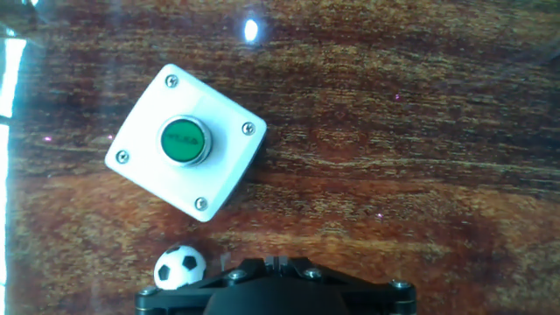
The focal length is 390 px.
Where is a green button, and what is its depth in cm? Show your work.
Pixel: (181, 135)
Edge pixels: (167, 125), (198, 156)
Span in pixels = sqrt((198 - 167)^2 + (156 - 125)^2) = 44 px
Real span ≈ 2.4 cm
Depth = focal length * real span / span in pixels = 390 * 2.4 / 44 = 21.3 cm
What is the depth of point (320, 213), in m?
0.308
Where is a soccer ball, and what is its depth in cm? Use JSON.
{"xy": [179, 269], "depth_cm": 26.6}
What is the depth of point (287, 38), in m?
0.312
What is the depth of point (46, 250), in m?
0.293
